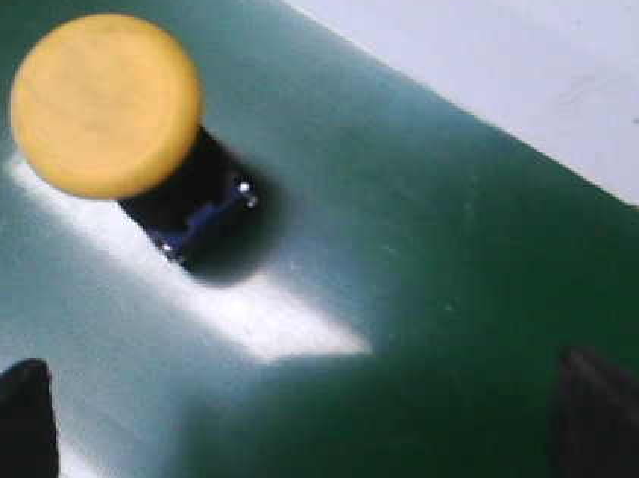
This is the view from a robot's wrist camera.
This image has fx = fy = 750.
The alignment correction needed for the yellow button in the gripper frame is 0.038m left and 0.042m up.
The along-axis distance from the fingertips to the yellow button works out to 0.035m.
